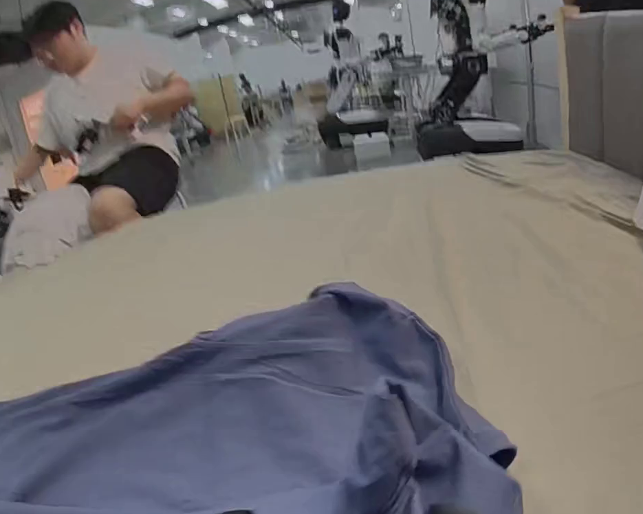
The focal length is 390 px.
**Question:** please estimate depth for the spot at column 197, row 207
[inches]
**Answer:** About 36.4 in.

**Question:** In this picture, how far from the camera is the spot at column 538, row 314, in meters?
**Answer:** The spot at column 538, row 314 sits about 0.325 m away.

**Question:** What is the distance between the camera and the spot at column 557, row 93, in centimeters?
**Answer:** Looks like 247.5 cm.

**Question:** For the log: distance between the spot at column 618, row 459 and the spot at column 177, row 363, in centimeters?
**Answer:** Roughly 36.2 cm.

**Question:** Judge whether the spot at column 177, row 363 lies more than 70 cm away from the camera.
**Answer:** Nope.

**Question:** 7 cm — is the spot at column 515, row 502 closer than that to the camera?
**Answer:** Nope.

